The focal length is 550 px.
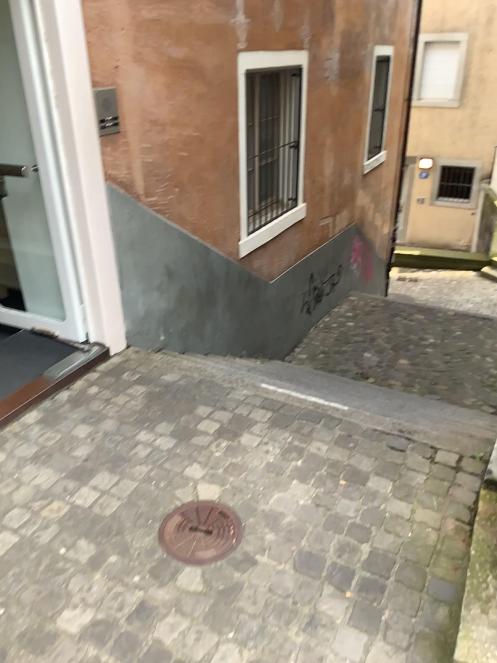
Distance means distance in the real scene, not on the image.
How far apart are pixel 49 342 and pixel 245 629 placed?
2.13 m

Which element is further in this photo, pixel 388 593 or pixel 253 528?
pixel 253 528

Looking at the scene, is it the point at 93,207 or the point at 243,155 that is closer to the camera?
the point at 93,207

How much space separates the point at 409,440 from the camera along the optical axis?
2.57 m

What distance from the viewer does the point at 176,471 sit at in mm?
2307

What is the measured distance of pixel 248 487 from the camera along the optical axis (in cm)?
222

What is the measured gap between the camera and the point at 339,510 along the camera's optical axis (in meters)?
2.10

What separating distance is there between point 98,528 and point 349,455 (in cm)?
109

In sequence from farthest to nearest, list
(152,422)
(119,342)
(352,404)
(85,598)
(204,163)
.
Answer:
(204,163) → (352,404) → (119,342) → (152,422) → (85,598)

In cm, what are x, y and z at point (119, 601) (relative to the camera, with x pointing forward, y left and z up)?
(173, 40, -87)

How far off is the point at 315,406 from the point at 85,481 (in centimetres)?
117

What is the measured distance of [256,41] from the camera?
167 inches

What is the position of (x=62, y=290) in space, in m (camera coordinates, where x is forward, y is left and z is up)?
(3.06, 1.03, 0.19)

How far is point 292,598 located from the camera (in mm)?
1739

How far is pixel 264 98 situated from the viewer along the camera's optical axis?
4.84 metres

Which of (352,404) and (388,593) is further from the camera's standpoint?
(352,404)

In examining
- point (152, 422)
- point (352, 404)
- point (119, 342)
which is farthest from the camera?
point (352, 404)

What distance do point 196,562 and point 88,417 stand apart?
41.8 inches

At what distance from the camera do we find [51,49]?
99.1 inches

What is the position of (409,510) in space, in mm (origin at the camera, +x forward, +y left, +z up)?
(2113, -622, -716)

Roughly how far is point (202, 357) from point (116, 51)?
1.79m

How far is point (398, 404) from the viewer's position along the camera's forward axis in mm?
3736

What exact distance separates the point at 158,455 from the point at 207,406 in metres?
0.46
